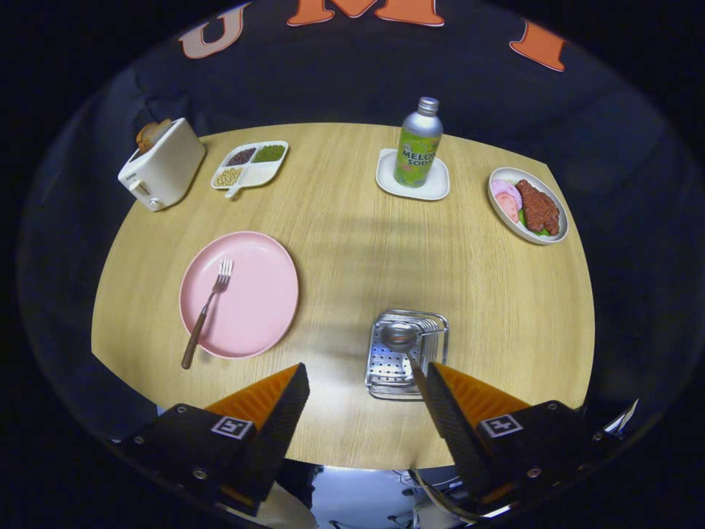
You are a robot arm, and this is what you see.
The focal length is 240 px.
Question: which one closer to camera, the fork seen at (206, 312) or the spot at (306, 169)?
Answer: fork seen at (206, 312)

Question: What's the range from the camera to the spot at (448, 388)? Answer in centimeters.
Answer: 10.1

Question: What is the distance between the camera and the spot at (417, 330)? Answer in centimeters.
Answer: 28.3

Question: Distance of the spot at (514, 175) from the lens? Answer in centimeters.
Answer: 39.3

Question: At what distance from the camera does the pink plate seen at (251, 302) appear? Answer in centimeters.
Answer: 31.8

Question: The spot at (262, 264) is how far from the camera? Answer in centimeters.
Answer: 33.8

